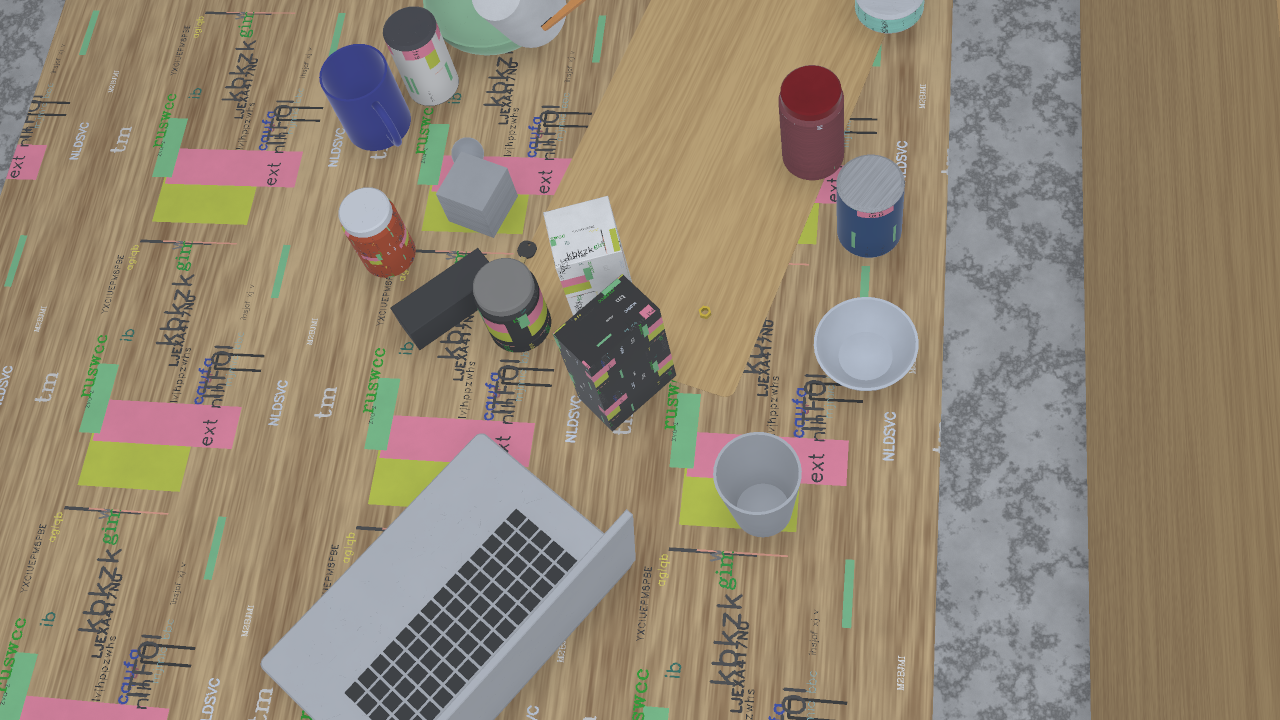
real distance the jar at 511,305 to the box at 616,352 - 0.16 m
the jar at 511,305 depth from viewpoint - 1.60 m
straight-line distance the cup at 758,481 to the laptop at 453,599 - 0.35 m
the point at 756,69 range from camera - 1.82 m
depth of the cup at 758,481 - 1.58 m
